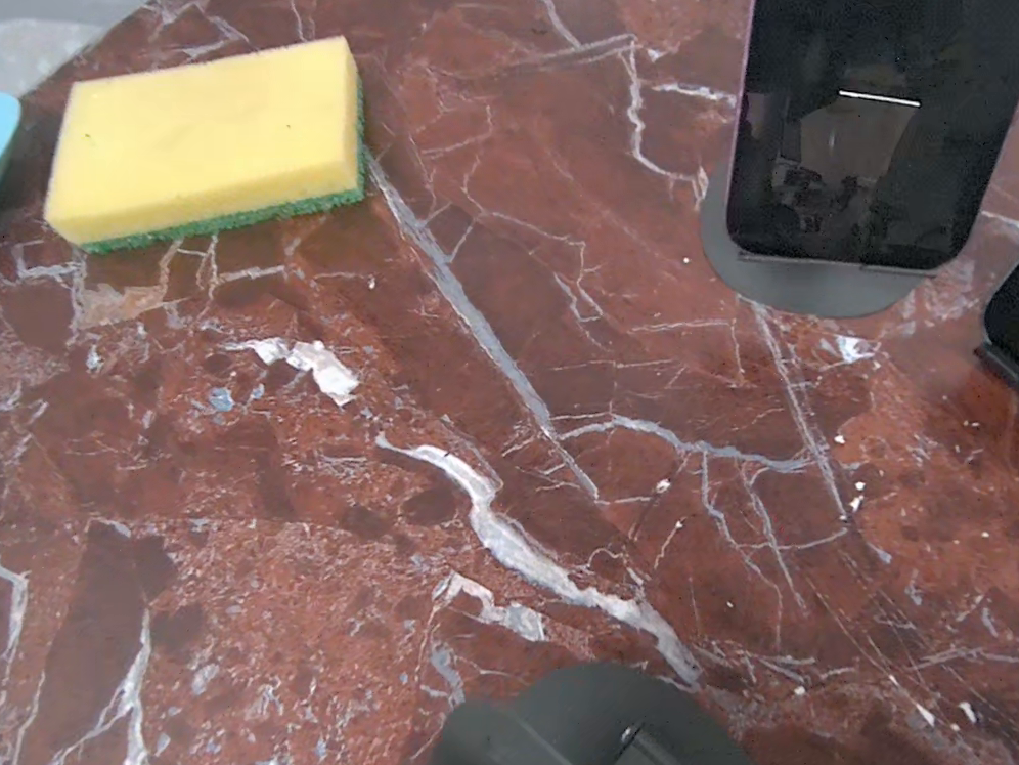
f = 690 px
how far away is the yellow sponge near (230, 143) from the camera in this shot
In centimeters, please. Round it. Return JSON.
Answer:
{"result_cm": 27}
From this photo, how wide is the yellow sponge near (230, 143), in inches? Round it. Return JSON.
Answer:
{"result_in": 3}
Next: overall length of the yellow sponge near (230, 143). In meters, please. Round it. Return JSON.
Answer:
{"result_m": 0.12}
